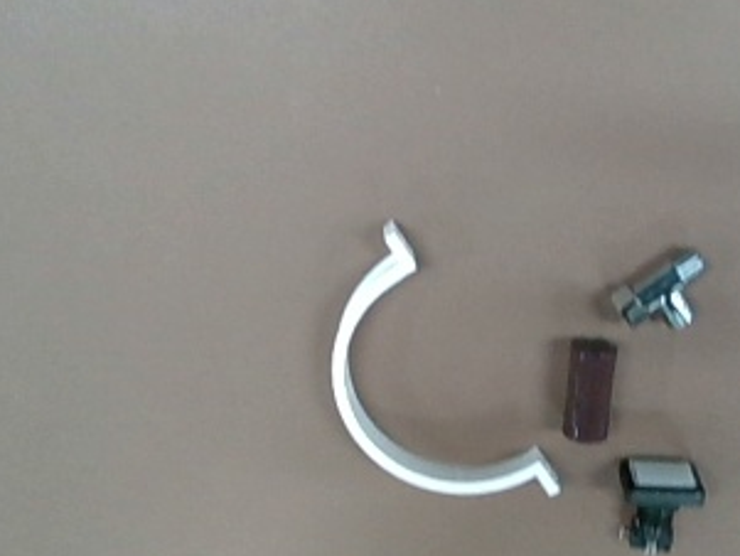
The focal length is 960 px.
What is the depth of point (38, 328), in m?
0.576
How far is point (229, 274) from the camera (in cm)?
57.6
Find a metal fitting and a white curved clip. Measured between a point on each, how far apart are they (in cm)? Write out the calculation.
Metal fitting: pixel (657, 293), depth: about 57.9 cm
White curved clip: pixel (416, 471), depth: about 60.6 cm
Gap in the image plane: about 18.7 cm
Depth gap = 60.6 - 57.9 = 2.7 cm
Distance = sqrt(gap in the image plane^2 + depth gap^2) = sqrt(18.7^2 + 2.7^2) = 18.9 cm
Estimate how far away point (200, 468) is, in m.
0.609
